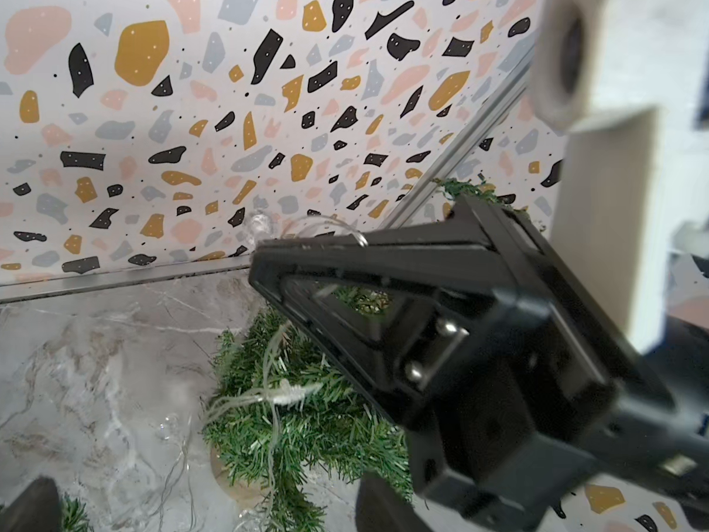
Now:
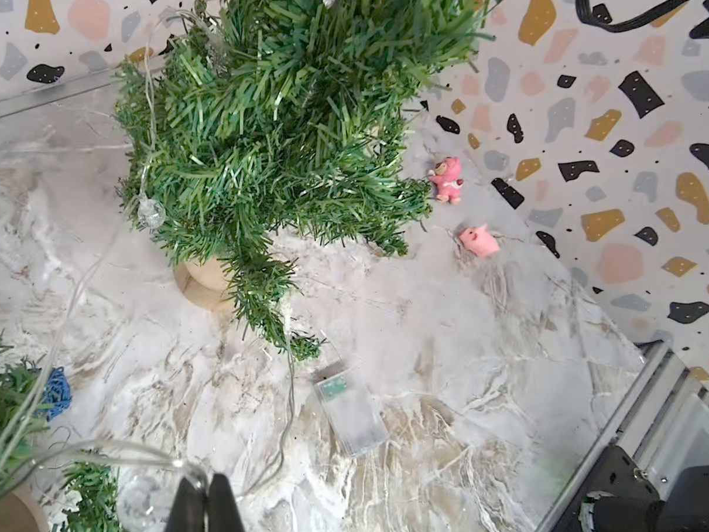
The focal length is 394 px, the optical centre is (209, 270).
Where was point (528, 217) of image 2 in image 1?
hidden
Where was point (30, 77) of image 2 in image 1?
[130, 260]
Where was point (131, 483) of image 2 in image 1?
out of view
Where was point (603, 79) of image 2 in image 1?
hidden
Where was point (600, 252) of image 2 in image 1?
[605, 525]
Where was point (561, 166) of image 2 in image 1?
hidden
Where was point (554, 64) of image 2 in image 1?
hidden
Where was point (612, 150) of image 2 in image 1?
hidden
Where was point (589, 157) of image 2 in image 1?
hidden
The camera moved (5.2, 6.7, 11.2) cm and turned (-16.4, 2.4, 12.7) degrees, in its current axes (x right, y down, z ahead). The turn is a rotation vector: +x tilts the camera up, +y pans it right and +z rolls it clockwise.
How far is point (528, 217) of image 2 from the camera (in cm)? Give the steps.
In image 1: hidden, so can't triangulate
Depth by eye: about 64.9 cm
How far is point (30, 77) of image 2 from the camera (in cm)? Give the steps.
In image 1: (130, 260)
Lens distortion: small, but non-square pixels can throw off triangulation
Depth by eye: about 50.4 cm
